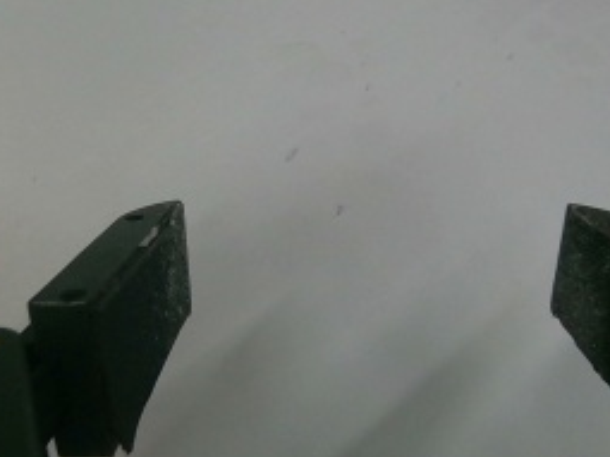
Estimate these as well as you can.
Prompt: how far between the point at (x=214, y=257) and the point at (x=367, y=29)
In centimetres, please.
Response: Approximately 9.8 centimetres.

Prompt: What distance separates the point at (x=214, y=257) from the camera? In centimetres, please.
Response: Close to 13.1 centimetres.

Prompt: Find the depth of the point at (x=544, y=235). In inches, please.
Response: Looks like 5.5 inches.

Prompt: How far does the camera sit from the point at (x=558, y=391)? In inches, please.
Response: Estimated at 4.7 inches.

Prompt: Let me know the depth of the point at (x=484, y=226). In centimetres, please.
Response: The camera is 14.0 centimetres from the point at (x=484, y=226).

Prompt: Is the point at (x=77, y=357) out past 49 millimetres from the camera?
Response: yes

